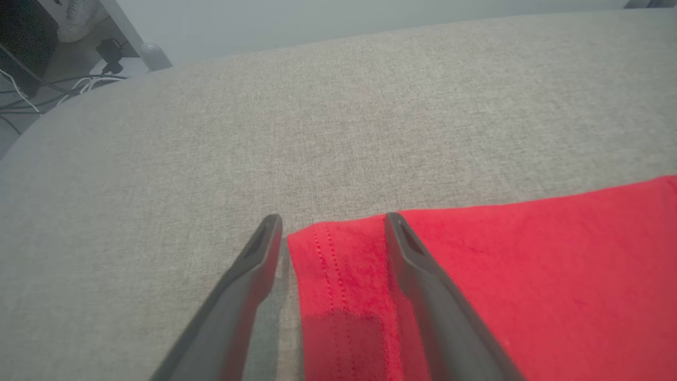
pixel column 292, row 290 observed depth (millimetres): 117
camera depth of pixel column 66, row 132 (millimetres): 196
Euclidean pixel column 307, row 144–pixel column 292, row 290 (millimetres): 85
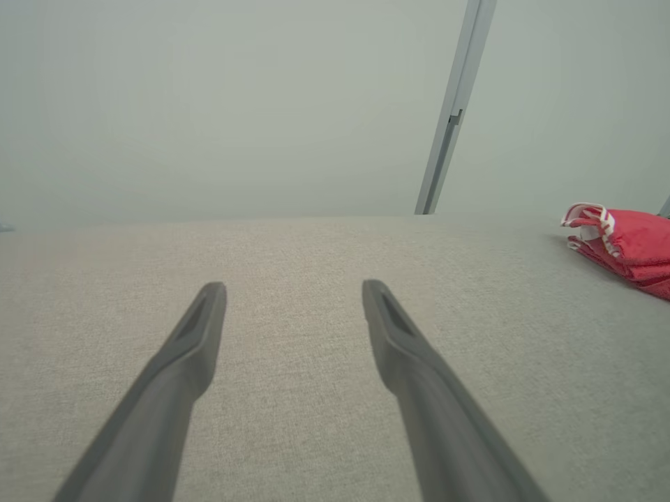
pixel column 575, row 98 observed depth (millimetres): 862
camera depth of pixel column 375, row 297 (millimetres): 96
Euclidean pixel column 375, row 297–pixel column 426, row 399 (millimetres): 31
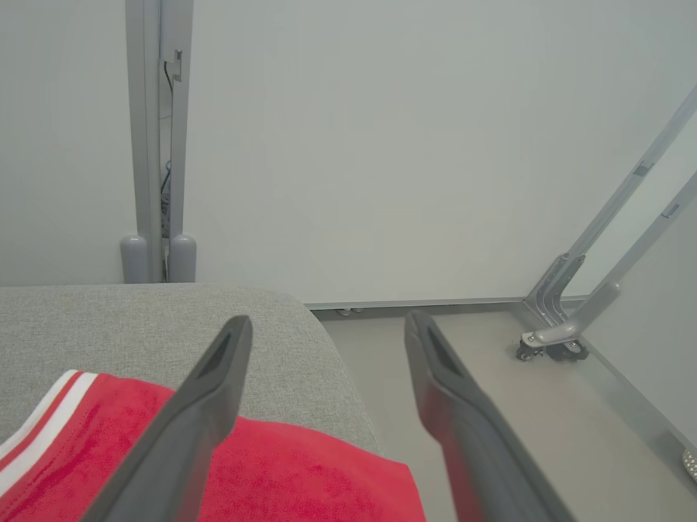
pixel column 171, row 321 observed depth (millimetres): 301
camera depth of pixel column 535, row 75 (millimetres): 581
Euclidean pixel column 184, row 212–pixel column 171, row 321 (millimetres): 302
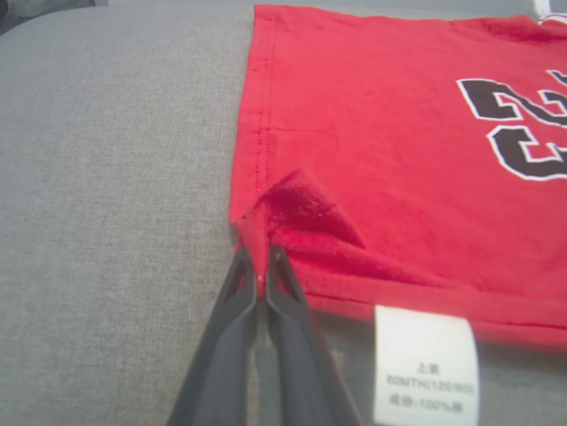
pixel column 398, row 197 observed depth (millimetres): 148
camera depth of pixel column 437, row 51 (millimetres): 242
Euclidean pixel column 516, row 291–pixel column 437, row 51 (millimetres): 197
